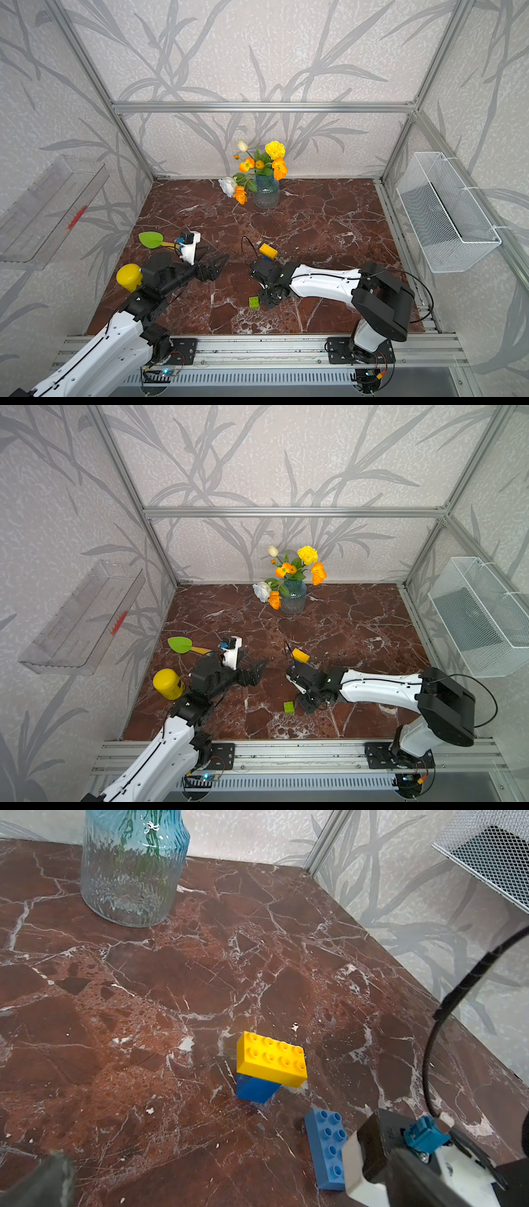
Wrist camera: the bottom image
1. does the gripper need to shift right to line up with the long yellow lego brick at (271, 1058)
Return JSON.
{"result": true}
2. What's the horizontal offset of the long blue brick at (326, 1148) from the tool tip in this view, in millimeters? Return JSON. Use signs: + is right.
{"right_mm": 91}
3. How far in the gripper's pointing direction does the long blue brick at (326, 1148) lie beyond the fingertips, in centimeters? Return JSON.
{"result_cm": 14}
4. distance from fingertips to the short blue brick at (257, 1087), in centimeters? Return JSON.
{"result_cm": 21}
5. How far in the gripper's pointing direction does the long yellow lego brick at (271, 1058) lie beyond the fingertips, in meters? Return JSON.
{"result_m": 0.17}
